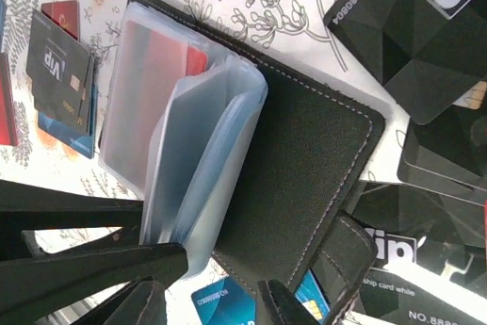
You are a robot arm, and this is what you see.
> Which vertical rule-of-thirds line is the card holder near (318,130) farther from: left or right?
Left
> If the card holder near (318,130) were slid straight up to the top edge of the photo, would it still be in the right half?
Yes
